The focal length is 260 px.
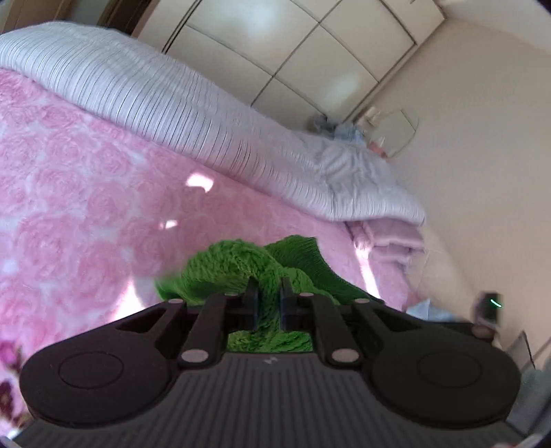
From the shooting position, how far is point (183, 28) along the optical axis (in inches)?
52.83

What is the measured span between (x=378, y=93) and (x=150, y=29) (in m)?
1.92

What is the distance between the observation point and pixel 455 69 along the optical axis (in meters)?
1.37

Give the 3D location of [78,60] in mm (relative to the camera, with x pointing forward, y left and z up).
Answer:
(423, 498, 423)

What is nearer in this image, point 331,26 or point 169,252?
point 169,252

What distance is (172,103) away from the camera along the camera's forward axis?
0.60 metres

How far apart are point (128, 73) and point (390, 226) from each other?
110.3 centimetres

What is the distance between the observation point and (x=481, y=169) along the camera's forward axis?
3.726ft

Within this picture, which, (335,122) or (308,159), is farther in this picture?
(335,122)

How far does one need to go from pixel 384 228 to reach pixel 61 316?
1073mm

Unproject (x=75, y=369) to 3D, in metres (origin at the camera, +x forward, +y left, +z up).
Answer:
(0.045, 0.051, -0.038)

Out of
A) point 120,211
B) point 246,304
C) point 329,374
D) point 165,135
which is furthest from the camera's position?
point 165,135

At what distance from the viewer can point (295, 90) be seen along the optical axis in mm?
1878

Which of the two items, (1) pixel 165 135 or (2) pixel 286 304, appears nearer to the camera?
(2) pixel 286 304

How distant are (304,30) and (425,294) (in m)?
1.94

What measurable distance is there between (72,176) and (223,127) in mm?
440

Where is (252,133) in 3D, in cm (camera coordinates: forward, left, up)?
(80.6, 6.0, 29.5)

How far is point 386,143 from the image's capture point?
1.75 m

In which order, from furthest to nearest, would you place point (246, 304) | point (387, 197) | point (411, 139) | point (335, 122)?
point (335, 122)
point (411, 139)
point (387, 197)
point (246, 304)

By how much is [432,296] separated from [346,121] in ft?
5.17

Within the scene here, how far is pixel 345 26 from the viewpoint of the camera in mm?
1551

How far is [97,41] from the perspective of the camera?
0.50 m

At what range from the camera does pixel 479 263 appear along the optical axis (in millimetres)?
1034
